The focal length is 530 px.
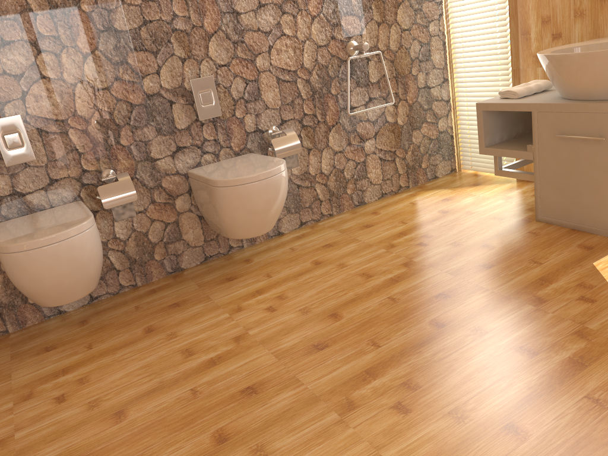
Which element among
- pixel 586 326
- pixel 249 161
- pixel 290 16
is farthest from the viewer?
pixel 290 16

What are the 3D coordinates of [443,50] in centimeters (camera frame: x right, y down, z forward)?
(87, -111, 330)

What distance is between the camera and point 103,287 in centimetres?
256

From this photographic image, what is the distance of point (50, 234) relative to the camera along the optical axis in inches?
76.4

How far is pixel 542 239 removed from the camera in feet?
7.72

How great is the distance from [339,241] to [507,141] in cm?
101

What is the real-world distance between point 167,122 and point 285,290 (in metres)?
1.00

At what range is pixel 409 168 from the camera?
336 cm

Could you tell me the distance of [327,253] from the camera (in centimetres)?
265

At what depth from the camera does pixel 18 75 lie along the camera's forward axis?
2205mm

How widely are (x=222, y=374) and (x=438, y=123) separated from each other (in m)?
2.30

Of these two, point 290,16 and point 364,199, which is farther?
point 364,199

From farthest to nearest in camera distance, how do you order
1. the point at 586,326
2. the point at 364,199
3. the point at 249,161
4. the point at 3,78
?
the point at 364,199, the point at 249,161, the point at 3,78, the point at 586,326

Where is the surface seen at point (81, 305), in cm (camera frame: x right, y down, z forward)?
(-107, 37, 253)

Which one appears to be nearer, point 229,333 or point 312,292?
point 229,333

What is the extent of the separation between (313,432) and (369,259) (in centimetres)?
114

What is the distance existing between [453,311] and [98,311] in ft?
5.29

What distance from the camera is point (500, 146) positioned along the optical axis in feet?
8.74

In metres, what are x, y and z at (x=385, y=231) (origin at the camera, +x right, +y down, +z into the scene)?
(0.43, 0.02, 2.78)

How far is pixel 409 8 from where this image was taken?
122 inches

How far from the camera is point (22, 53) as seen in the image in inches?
86.5

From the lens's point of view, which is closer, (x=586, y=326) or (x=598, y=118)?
(x=586, y=326)

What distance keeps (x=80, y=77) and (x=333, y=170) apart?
1420 mm
